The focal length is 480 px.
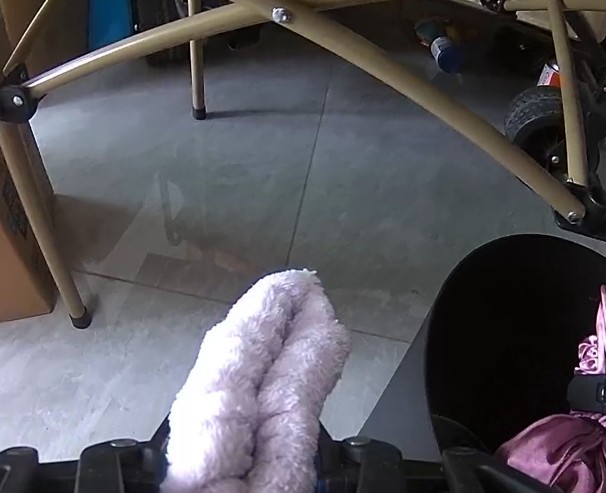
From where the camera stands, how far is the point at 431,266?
62.3 centimetres

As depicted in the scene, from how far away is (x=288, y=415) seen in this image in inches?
4.28

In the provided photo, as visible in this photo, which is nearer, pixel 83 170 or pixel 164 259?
pixel 164 259

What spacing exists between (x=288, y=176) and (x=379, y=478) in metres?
0.641

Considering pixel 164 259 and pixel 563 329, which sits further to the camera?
pixel 164 259

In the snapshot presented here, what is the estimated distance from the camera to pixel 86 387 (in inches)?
18.07

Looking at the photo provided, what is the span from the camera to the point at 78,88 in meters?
0.828

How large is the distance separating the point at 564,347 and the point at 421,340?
0.192 meters

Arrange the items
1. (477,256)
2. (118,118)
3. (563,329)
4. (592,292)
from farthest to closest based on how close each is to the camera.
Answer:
(118,118) → (563,329) → (592,292) → (477,256)

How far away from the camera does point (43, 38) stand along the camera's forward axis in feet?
2.411

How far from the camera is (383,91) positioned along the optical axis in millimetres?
902

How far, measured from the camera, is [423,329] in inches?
9.03

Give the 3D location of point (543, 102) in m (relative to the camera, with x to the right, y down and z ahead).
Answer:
(0.395, -0.241, 0.680)

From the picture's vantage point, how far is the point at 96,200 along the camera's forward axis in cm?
63.8

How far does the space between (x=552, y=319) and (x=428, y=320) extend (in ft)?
0.547

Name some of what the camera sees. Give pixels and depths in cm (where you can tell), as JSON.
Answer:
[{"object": "round black bin", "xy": [519, 337], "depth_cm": 35.5}, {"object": "satin cloth", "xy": [582, 458]}, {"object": "fluffy pale-lilac cloth", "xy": [258, 401], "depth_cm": 11.2}]

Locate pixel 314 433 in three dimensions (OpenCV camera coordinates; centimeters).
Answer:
(0.3, 4.4, 10.7)

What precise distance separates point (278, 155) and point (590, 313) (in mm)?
531
